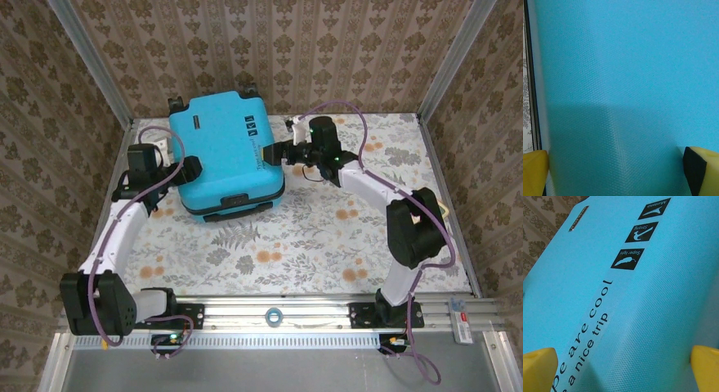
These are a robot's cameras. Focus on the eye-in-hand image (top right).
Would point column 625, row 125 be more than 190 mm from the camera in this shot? No
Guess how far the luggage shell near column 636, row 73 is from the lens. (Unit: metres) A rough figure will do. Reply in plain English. Along the camera's viewing axis, the luggage shell near column 636, row 73 is 0.11 m out.
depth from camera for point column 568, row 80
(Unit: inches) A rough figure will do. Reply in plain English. Point column 568, row 80 appears at a camera distance of 4 in.
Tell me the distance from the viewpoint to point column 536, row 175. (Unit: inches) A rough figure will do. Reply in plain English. Point column 536, row 175 lies at roughly 3 in from the camera.
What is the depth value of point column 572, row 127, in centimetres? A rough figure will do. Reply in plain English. The camera sees point column 572, row 127 at a depth of 9 cm.
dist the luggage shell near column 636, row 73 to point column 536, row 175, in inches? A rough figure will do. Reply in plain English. Straight-line distance, the luggage shell near column 636, row 73 to point column 536, row 175: 3 in.
